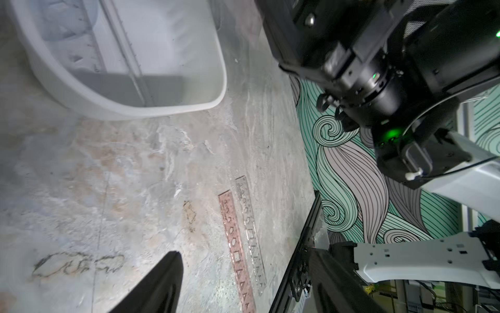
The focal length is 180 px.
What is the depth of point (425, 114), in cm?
18.1
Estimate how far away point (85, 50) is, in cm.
15.8
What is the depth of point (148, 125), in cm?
19.8
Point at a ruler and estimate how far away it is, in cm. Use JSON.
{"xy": [242, 184], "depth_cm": 32.2}
